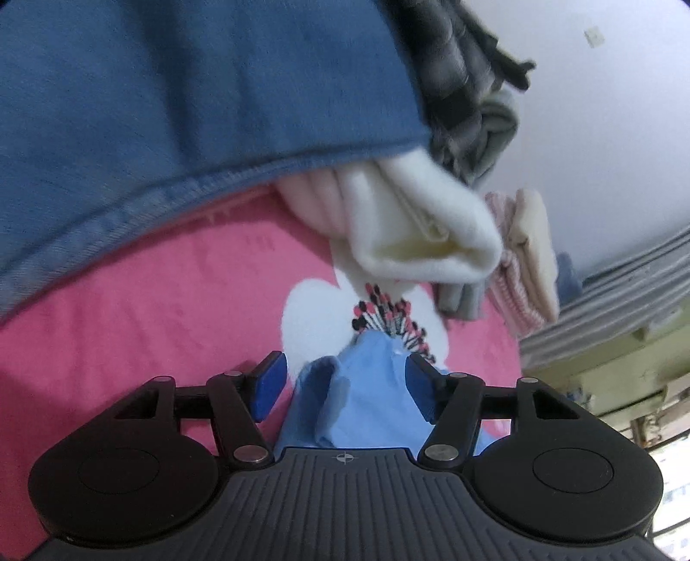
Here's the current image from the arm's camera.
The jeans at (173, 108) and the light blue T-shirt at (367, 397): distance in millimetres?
About 202 millimeters
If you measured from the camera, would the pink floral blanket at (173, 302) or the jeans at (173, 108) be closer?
The jeans
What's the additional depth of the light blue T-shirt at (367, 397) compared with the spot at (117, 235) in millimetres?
About 110 millimeters
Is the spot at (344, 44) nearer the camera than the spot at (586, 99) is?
Yes
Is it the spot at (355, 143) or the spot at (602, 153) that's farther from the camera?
The spot at (602, 153)
